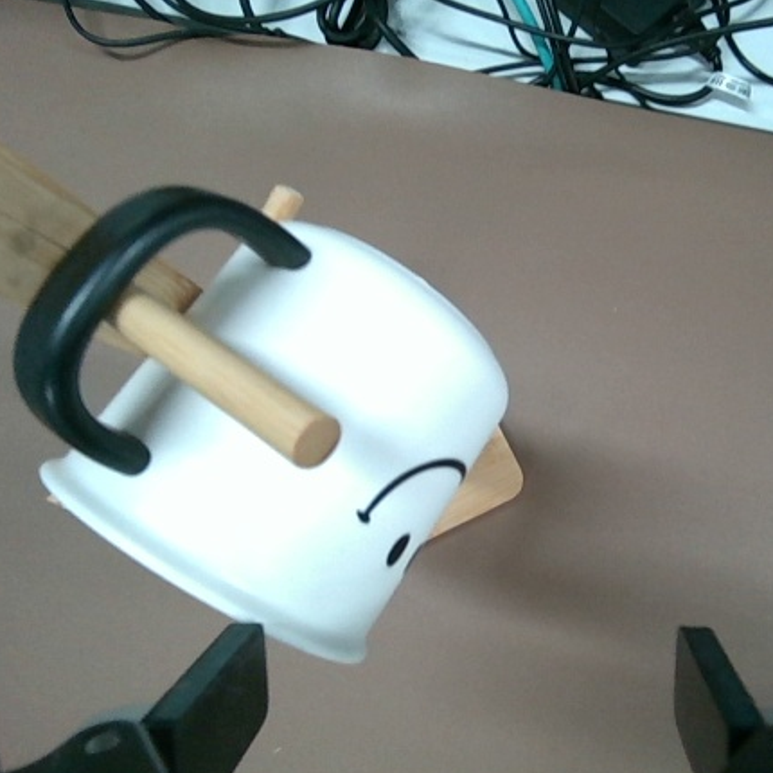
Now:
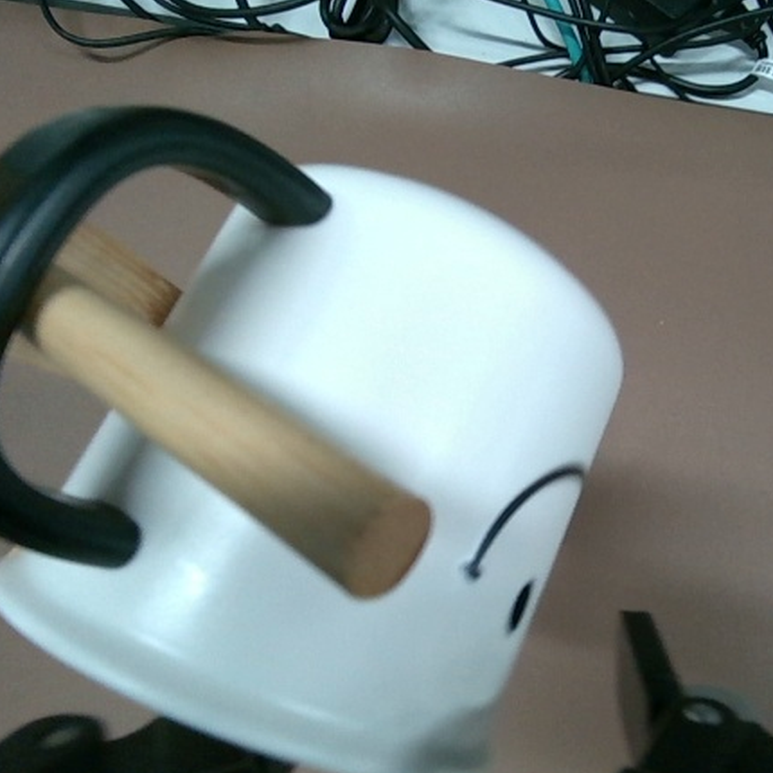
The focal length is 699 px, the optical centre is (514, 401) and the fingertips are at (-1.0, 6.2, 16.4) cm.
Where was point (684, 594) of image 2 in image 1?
[626, 548]
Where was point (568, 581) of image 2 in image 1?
[525, 534]
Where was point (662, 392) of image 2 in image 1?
[613, 371]
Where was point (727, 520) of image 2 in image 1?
[665, 485]
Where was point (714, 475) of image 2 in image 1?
[656, 445]
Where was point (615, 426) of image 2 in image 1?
[570, 399]
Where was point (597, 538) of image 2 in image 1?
[552, 496]
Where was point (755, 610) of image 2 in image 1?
[687, 563]
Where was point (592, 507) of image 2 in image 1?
[547, 469]
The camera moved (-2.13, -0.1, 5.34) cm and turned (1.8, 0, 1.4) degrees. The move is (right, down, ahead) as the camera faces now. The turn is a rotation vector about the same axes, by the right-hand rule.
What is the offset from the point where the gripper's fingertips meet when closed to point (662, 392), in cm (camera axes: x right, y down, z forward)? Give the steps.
Same point in image 1: (613, 371)
Lens distortion: small
With the camera's turn undone = (613, 371) rotated by (-1.8, 0, -1.4) degrees = (612, 391)
Parallax in x = 612 - 662 = -50 px
Pixels from centre = 612 - 514 = 98 px
Depth = (focal length · move right - pixels from centre · move ahead) / parallax = (699 · (-2.13) - 98 · 5.34) / (-50) = (-1488.87 - 523.32) / (-50) = -2012.19 / (-50) = 40.2 cm
Right of the camera = (x - centre x) · depth / focal length = (662 - 514) · 40.2 / 699 = 8.5 cm
Down from the camera = (y - centre y) · depth / focal length = (392 - 401) · 40.2 / 699 = -0.5 cm
From the fingertips = (right, down, depth) - fingertips = (8.5, -0.5, 40.2) - (-1.0, 6.2, 16.4) = (9.5, -6.7, 23.8) cm
Between the fingers? no
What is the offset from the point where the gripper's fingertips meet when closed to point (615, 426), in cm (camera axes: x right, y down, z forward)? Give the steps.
Same point in image 1: (570, 399)
Lens distortion: small
With the camera's turn undone = (570, 399) rotated by (-1.8, 0, -1.4) degrees = (570, 420)
Parallax in x = 570 - 615 = -45 px
Pixels from centre = 570 - 514 = 56 px
Depth = (focal length · move right - pixels from centre · move ahead) / parallax = (699 · (-2.13) - 56 · 5.34) / (-45) = (-1488.87 - 299.04) / (-45) = -1787.91 / (-45) = 39.7 cm
Right of the camera = (x - centre x) · depth / focal length = (615 - 514) · 39.7 / 699 = 5.7 cm
Down from the camera = (y - centre y) · depth / focal length = (426 - 401) · 39.7 / 699 = 1.4 cm
From the fingertips = (right, down, depth) - fingertips = (5.7, 1.4, 39.7) - (-1.0, 6.2, 16.4) = (6.7, -4.8, 23.3) cm
Between the fingers? no
